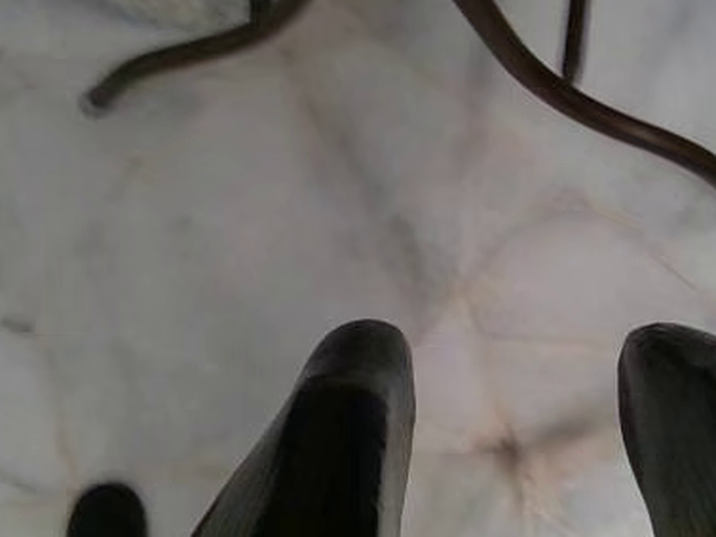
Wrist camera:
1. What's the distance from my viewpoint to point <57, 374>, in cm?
70.5
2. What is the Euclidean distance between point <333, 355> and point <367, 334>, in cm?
0.8
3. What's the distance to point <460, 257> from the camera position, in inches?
27.1
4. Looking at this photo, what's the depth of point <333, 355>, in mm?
82
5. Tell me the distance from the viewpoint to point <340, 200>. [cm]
71.9
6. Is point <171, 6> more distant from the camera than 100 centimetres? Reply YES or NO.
NO
